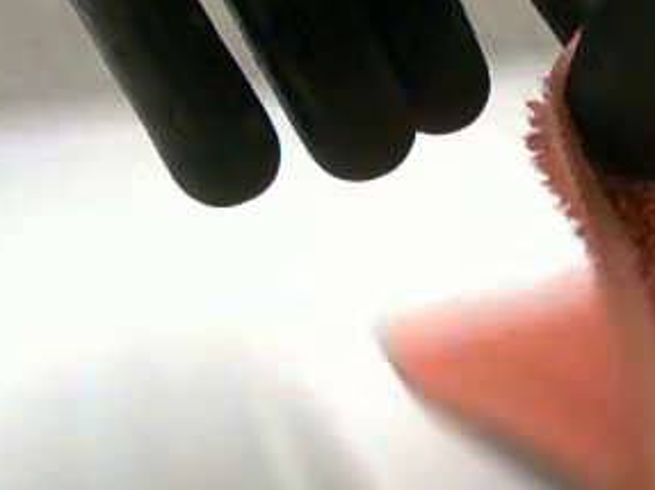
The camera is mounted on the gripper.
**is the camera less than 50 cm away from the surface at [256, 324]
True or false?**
true

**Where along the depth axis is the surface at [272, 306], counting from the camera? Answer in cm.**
Measured from the camera, the surface at [272, 306] is 34.2 cm away.

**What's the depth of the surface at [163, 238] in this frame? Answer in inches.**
The camera is separated from the surface at [163, 238] by 16.1 in.

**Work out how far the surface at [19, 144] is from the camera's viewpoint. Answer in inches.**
The camera is separated from the surface at [19, 144] by 22.4 in.

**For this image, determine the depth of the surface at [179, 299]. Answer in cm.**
The distance between the lens and the surface at [179, 299] is 35.3 cm.

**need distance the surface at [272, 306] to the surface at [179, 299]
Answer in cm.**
The distance from the surface at [272, 306] to the surface at [179, 299] is 3.7 cm.

